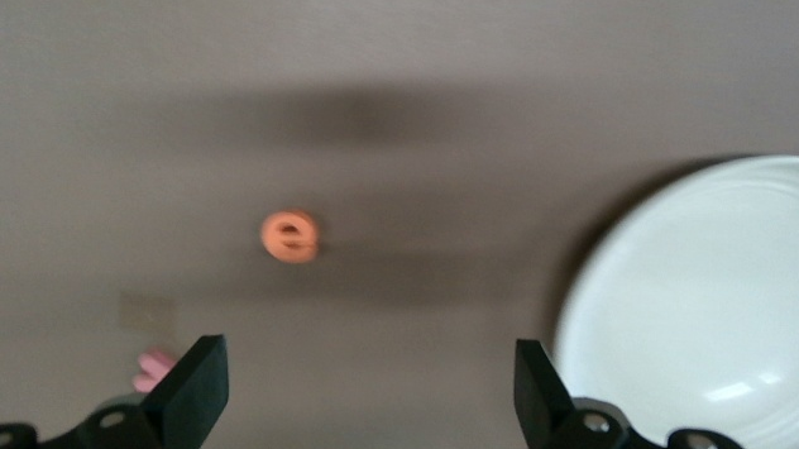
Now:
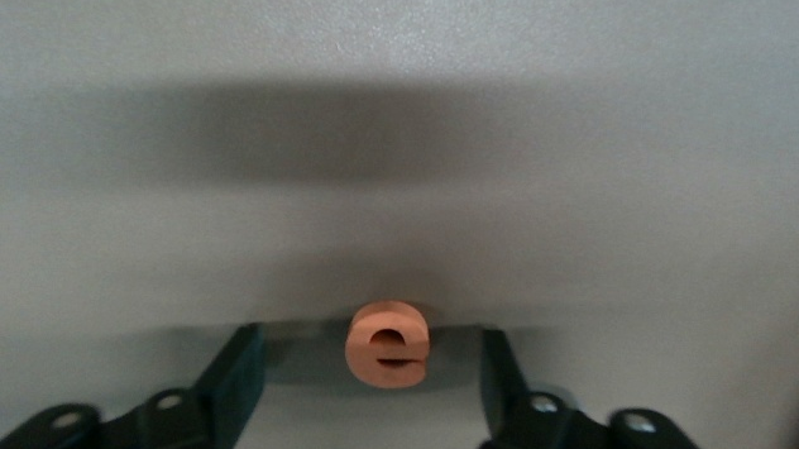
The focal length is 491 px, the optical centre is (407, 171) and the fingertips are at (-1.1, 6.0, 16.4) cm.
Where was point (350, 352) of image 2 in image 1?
[266, 239]
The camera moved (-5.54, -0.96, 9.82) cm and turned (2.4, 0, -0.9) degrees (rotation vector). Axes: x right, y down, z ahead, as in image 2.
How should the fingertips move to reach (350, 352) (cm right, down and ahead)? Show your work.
Same point in image 1: (266, 239)
Lens distortion: small
Corrected for the turn = (266, 239) rotated by (-2.4, 0, 0.9) degrees = (264, 258)
Parallax in y = 258 - 352 = -94 px
Pixels from centre = 258 - 171 = 87 px
Depth = (focal length * move down - pixels from centre * move ahead) / parallax = (491 * (-0.96) - 87 * 9.82) / (-94) = (-471.36 - 854.34) / (-94) = -1325.7 / (-94) = 14.1 cm
Right of the camera = (x - centre x) * depth / focal length = (350 - 407) * 14.1 / 491 = -1.6 cm
Down from the camera = (y - centre y) * depth / focal length = (352 - 171) * 14.1 / 491 = 5.2 cm
Offset = (right, down, depth) - fingertips = (-1.6, 5.2, 14.1) - (-1.1, 6.0, 16.4) = (-0.5, -0.8, -2.3) cm
Between the fingers? maybe
